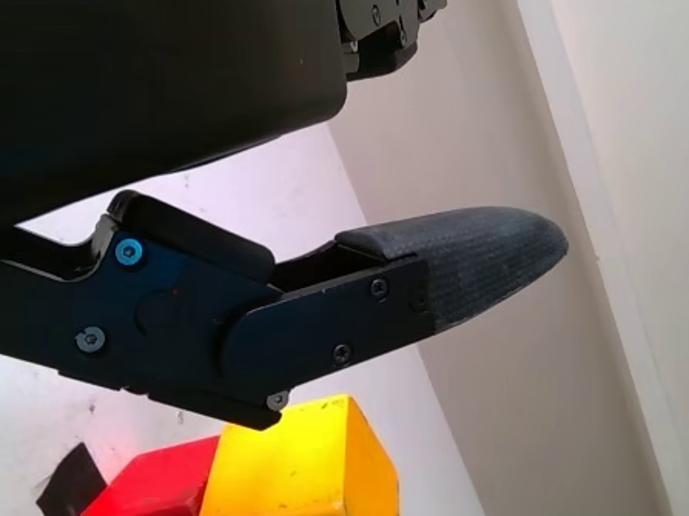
The distance between the lens and the surface at (253, 504) is 6 inches.
The image puts the surface at (557, 439) at a depth of 24 inches.
Checking the surface at (649, 88) against the surface at (649, 475), the one with less depth is the surface at (649, 88).
The camera depth at the surface at (628, 362) is 22 inches.
In the real scene, the surface at (557, 439) and the surface at (649, 475) are separated by 4 inches, point to point.
From the viewpoint of this photo, the surface at (555, 472) is 24 inches away.
Measured in 3D, the distance from the surface at (649, 88) to the surface at (628, 362) is 9 inches.
